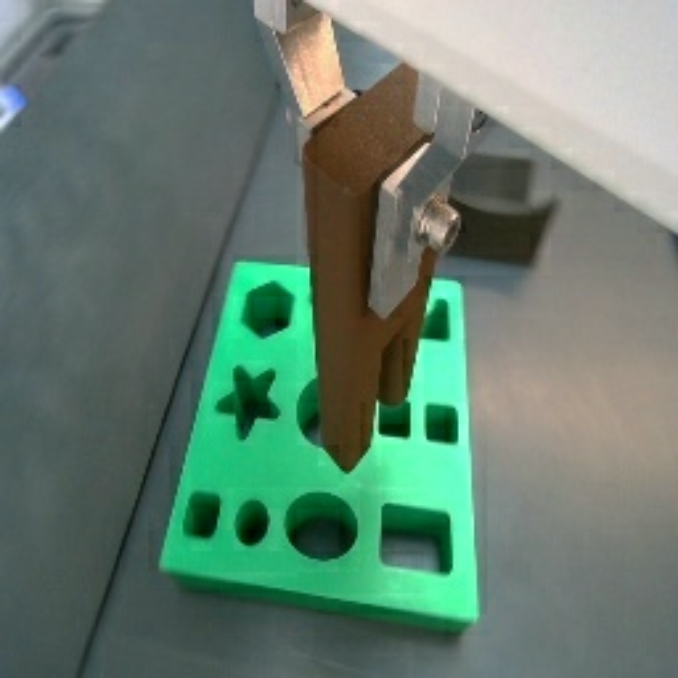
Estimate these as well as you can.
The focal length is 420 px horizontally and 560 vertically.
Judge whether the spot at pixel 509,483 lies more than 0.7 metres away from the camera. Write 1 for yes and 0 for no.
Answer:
0
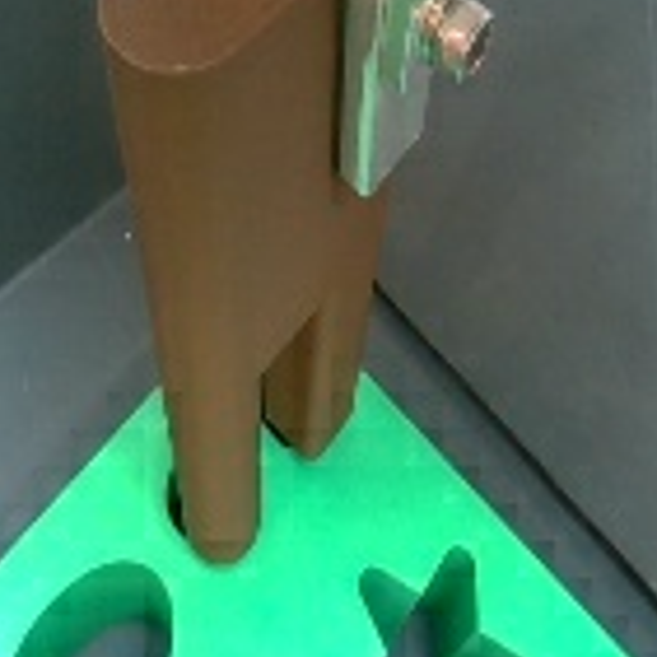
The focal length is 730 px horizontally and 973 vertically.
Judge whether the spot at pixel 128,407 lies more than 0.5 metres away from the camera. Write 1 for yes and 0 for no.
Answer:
0
